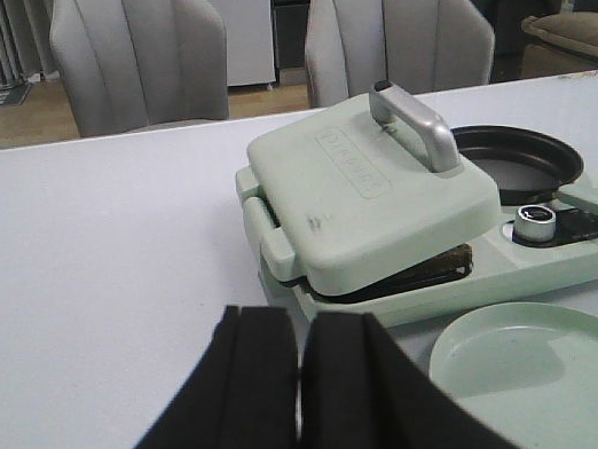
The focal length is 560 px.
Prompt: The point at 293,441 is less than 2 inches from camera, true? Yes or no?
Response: No

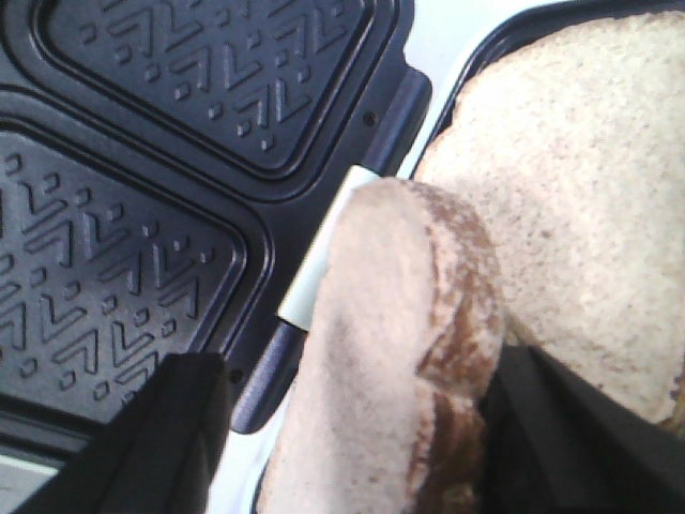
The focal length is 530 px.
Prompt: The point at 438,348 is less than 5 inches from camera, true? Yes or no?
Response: Yes

